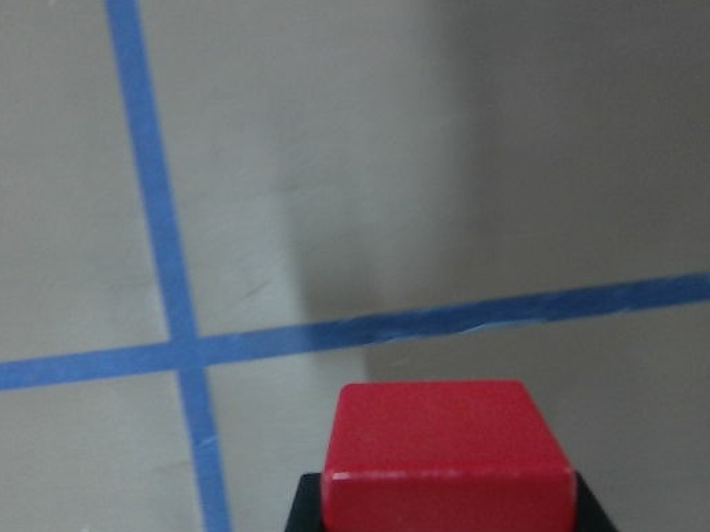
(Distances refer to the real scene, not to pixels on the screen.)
What is the Euclidean distance between the spot at column 442, row 117 and the spot at column 93, row 6? A rough figure will do.
about 12 cm
How far away does the spot at column 639, row 305 sit from the point where this was shot? A rough figure will do.
about 22 cm
Please report the distance between the lens and the spot at column 93, row 6. A rough figure will do.
about 22 cm
What's the distance to the spot at column 291, row 458 from the camera position? A rough figure will do.
about 24 cm
i need the depth for the spot at column 680, row 165
A rough figure will do.
about 21 cm
Please verify whether the lens is less than 9 cm from the spot at column 102, row 154. Return a boolean.
false
The spot at column 442, row 117 closer than 11 cm to the lens? Return a boolean.
false
Give me the range from the camera to the spot at column 594, row 220. A rough figure will do.
about 22 cm
